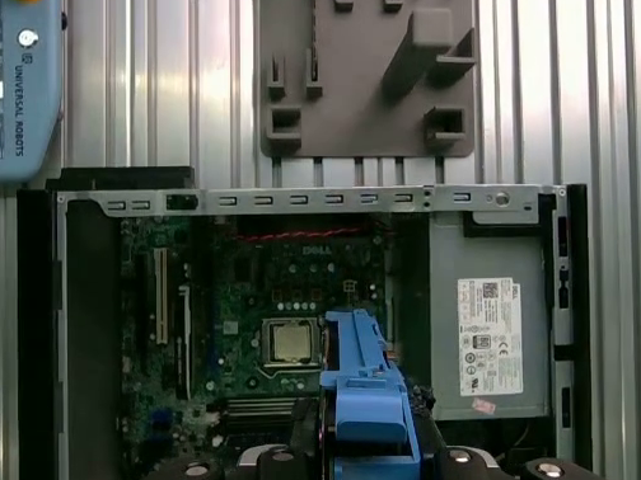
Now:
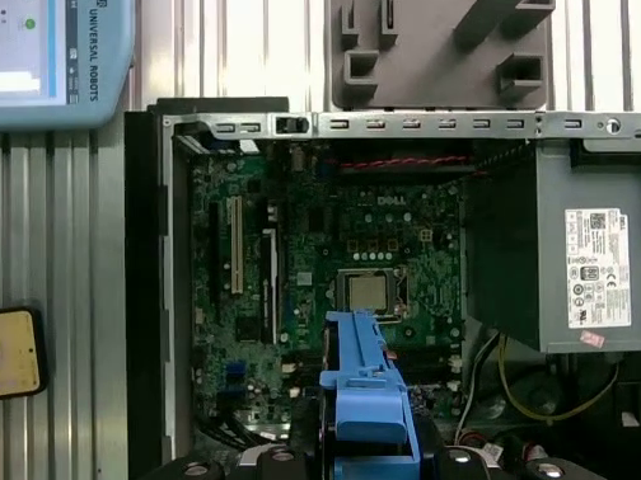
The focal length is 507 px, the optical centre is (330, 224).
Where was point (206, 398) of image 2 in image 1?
[134, 445]
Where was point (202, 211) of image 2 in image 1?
[130, 261]
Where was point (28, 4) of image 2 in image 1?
out of view
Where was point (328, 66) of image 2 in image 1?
[257, 114]
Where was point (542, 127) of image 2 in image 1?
[431, 201]
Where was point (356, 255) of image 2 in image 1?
[281, 305]
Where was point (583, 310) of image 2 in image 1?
[474, 378]
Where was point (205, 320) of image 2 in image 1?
[132, 369]
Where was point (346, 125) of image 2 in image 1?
[234, 201]
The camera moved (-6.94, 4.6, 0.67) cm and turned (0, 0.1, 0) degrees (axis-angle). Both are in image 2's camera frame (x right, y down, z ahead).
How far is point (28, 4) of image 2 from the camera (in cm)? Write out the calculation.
Match in image 1: out of view, so can't triangulate
Estimated depth: about 43.2 cm
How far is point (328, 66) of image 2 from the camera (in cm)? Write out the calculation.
Match in image 1: (257, 114)
Lens distortion: small
Corrected for the turn = (257, 114) rotated by (0, -0.1, 0) degrees = (256, 114)
Shift in x = 256 - 328 = -72 px
Pixels from centre = 256 - 330 = -74 px
Depth = (focal length * move right - pixels from centre * move ahead) / shift = (507 * (-6.94) - (-74) * 0.67) / (-72) = (-3518.58 - (-49.58)) / (-72) = -3469 / (-72) = 48.2 cm
